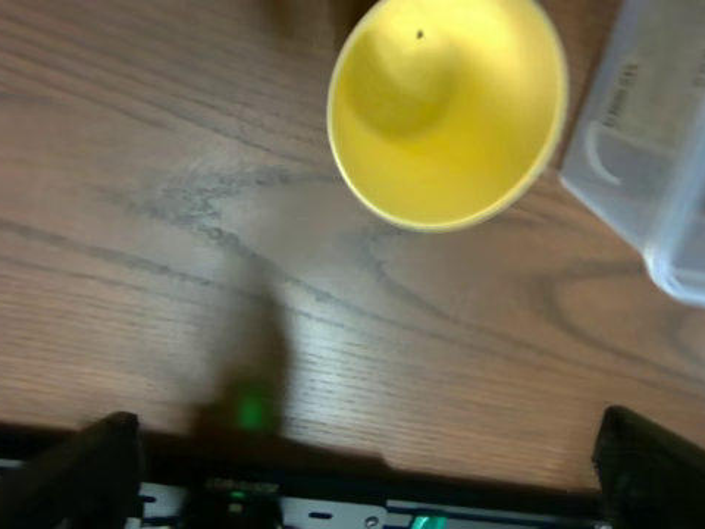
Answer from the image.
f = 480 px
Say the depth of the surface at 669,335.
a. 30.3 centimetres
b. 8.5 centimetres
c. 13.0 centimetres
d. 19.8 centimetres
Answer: a
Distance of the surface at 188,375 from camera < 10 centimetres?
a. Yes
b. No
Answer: b
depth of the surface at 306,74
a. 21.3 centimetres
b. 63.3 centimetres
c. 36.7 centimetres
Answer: a
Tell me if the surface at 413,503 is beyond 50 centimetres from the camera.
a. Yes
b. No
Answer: b
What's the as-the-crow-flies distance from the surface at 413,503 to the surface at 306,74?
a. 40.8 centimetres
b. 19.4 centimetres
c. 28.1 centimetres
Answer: c
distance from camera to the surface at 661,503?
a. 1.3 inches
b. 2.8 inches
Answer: b
